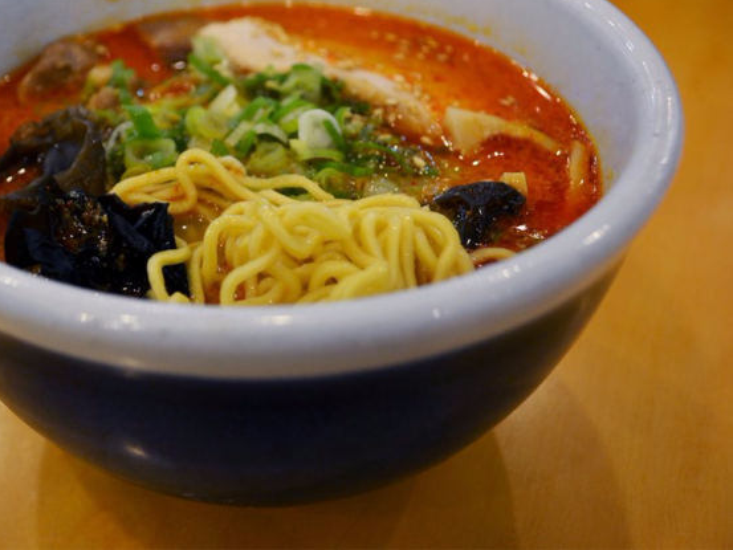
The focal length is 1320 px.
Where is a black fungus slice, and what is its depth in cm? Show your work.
Pixel: (93, 241)
Endpoints: (8, 227), (183, 265)
Apparent size = √((183 - 8)² + (265 - 227)²) = 179 px
Physical size ≈ 4.6 cm
Distance = focal length · physical size / apparent size = 1320 · 4.6 / 179 = 33.9 cm
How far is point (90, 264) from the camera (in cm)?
33.1
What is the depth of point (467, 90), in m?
0.43
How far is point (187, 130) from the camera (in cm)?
40.2
